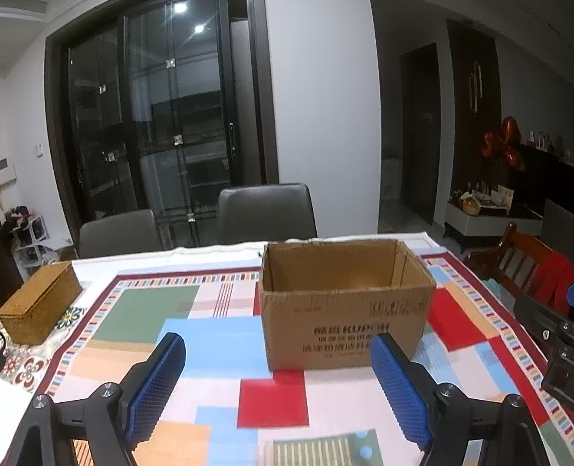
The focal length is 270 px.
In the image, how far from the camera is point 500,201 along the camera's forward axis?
78.83 inches

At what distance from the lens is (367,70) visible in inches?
48.53

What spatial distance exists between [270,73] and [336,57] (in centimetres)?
37.1

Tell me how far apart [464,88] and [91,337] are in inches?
117.99

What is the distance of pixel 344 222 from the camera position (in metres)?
1.582

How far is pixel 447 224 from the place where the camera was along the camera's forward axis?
93.42 inches

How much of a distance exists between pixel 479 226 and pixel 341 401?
238.1cm

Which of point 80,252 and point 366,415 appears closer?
point 366,415

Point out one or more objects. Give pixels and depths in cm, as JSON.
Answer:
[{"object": "patchwork tablecloth", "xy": [211, 316], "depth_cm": 49.6}]

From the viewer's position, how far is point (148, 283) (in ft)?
2.038

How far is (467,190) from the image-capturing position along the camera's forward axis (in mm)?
2154

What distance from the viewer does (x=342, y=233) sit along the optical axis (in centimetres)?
160.8

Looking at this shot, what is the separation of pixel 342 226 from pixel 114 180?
5.103 feet

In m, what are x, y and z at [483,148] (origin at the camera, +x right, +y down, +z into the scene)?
(1.923, -0.890, 2.008)

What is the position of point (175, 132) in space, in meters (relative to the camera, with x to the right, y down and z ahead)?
(-0.658, -0.622, 1.438)

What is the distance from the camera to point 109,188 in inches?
61.71

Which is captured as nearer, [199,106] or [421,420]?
[421,420]

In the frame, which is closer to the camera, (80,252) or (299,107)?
(80,252)
